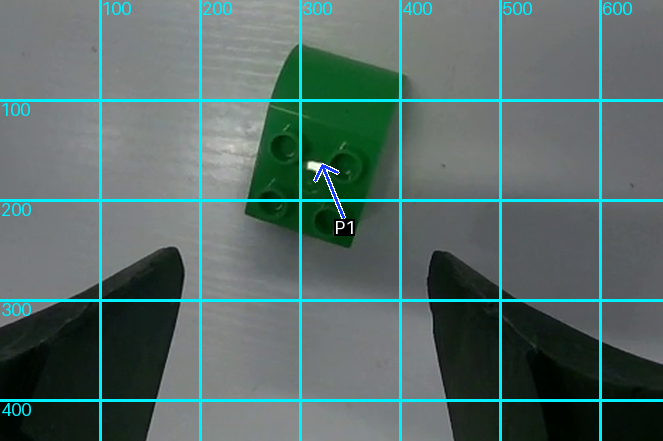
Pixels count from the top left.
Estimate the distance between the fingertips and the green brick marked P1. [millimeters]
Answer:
Looks like 27 millimetres.
